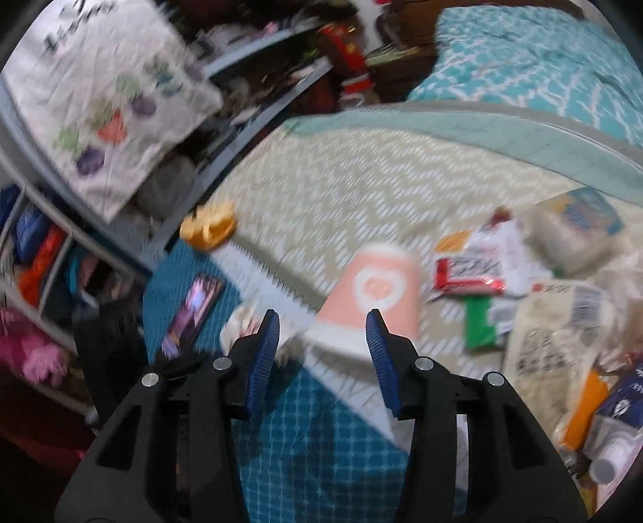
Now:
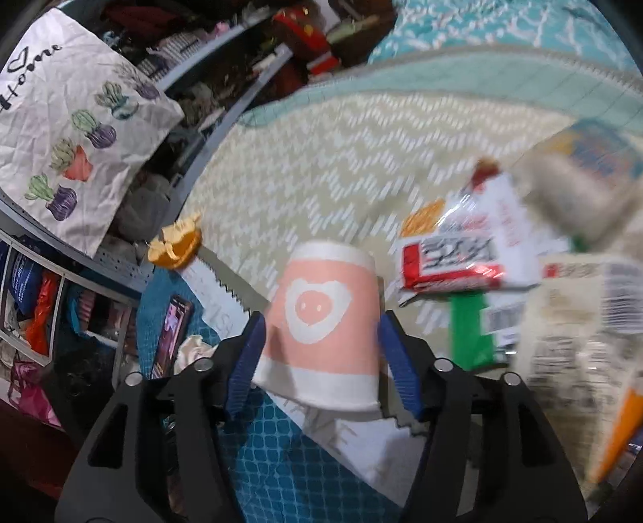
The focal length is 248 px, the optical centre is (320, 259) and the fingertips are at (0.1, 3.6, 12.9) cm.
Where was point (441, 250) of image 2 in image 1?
[465, 265]
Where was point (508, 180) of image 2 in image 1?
[515, 224]
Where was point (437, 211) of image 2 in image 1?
[464, 238]
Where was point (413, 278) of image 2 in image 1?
[443, 281]
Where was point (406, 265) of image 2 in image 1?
[438, 272]
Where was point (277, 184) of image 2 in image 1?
[323, 192]
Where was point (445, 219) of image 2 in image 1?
[468, 244]
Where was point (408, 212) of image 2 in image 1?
[439, 236]
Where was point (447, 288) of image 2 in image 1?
[465, 291]
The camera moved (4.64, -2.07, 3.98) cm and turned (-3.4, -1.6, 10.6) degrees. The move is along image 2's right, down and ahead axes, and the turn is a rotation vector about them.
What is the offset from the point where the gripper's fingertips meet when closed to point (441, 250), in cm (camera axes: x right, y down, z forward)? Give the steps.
In image 1: (465, 265)
Lens distortion: too large to triangulate
Depth by eye ≈ 11.9 cm
Right of the camera ≈ 6.3 cm
Down from the camera ≈ -0.5 cm
Offset = (right, down, depth) - fingertips = (6.3, -0.5, 11.9) - (0.1, 3.6, 12.9) = (6.2, -4.1, -1.0) cm
Is that point where the fingertips would close? no
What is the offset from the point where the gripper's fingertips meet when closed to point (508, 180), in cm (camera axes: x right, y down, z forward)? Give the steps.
In image 1: (515, 224)
Lens distortion: too large to triangulate
Depth by eye ≈ 11.0 cm
Right of the camera ≈ 11.1 cm
Down from the camera ≈ -4.7 cm
Offset = (right, down, depth) - fingertips = (11.1, -4.7, 11.0) - (0.1, 3.6, 12.9) = (11.0, -8.3, -1.9) cm
Is that point where the fingertips would close? no
